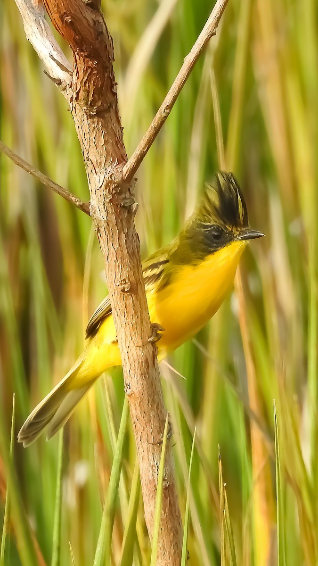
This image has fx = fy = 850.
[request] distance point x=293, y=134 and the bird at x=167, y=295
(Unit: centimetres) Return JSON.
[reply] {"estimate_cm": 10.9}
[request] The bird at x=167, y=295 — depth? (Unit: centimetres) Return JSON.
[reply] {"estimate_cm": 27.4}
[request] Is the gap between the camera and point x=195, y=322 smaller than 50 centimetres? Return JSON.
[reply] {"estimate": true}
